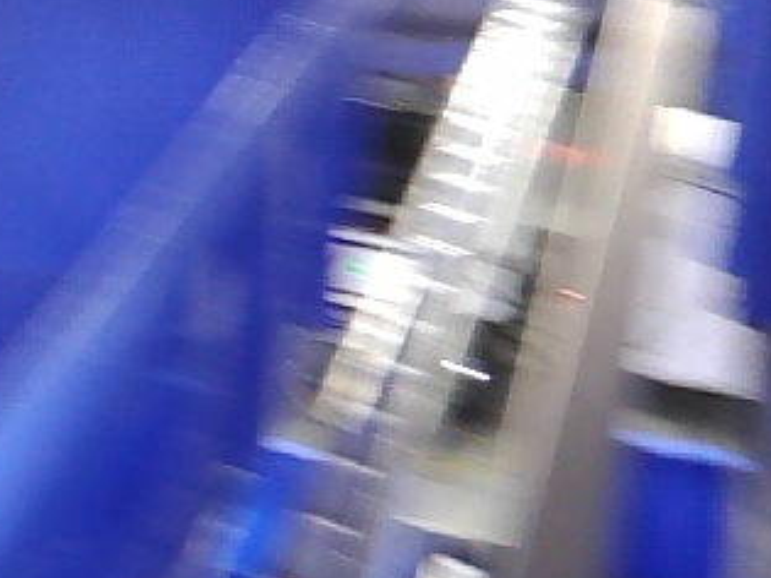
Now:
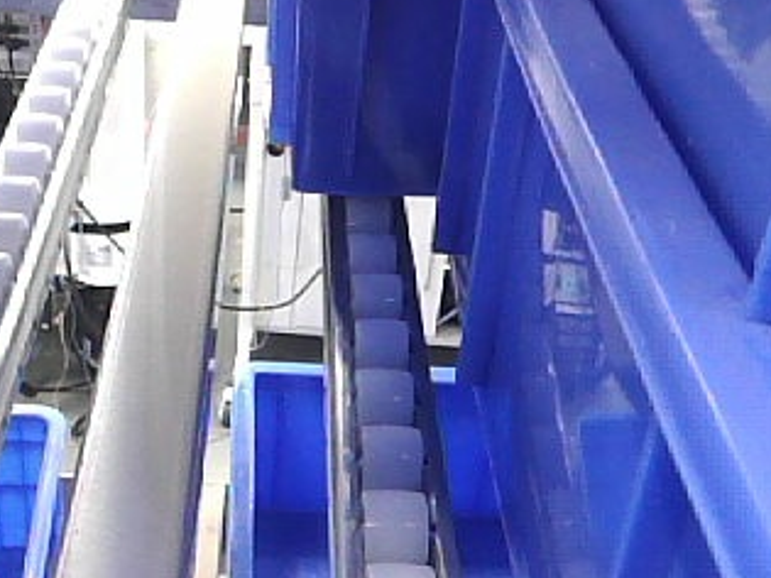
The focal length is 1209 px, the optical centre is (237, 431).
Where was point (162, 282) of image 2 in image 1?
[573, 423]
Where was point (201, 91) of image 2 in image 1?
[618, 198]
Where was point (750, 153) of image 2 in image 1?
out of view
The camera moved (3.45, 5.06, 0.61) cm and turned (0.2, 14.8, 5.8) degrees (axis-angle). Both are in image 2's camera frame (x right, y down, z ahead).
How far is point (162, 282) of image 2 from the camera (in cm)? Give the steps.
Match in image 1: (573, 423)
Lens distortion: small
Corrected for the turn = (573, 423) rotated by (-0.2, -14.8, -5.8) degrees = (251, 410)
Parallax in y = 410 − 282 = 128 px
Pixels from centre = 410 − 431 = -21 px
Depth = (focal length × move down − pixels from centre × move ahead) / parallax = (1209 × 5.06 − (-21) × 0.61) / 128 = (6117.54 − (-12.81)) / 128 = 6130.35 / 128 = 47.9 cm
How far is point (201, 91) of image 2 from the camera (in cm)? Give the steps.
Match in image 1: (618, 198)
Lens distortion: small
Corrected for the turn = (618, 198) rotated by (-0.2, -14.8, -5.8) degrees = (270, 192)
Parallax in y = 192 − 91 = 101 px
Pixels from centre = 192 − 431 = -239 px
Depth = (focal length × move down − pixels from centre × move ahead) / parallax = (1209 × 5.06 − (-239) × 0.61) / 101 = (6117.54 − (-145.79)) / 101 = 6263.33 / 101 = 62.0 cm
